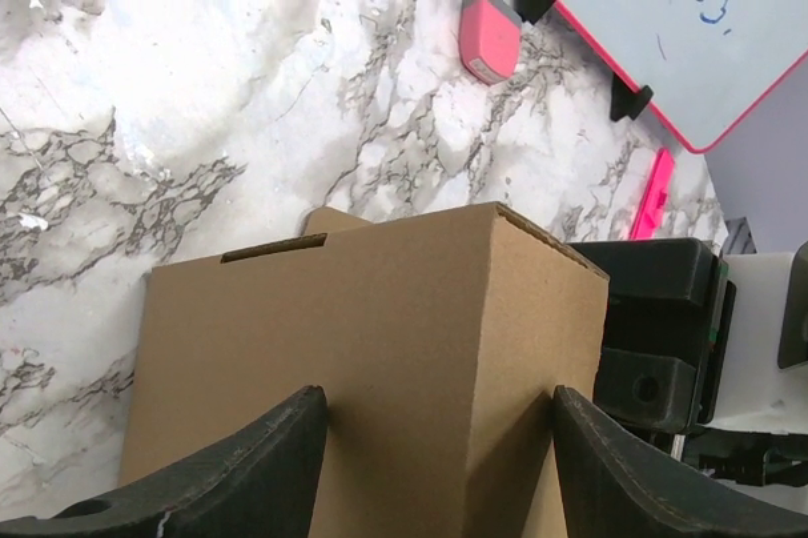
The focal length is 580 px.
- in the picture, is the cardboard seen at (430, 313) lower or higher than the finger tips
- higher
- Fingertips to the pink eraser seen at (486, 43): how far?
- 32.2 centimetres
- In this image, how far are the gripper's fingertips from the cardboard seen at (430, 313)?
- 2.7 centimetres
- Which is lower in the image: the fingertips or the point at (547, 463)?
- the point at (547, 463)
